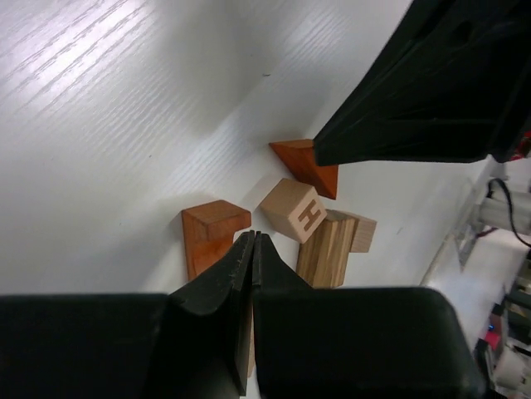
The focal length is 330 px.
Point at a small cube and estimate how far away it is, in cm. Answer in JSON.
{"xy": [294, 208], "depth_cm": 21.2}
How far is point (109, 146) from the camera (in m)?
0.15
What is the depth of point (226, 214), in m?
0.18
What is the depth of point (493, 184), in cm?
52.4
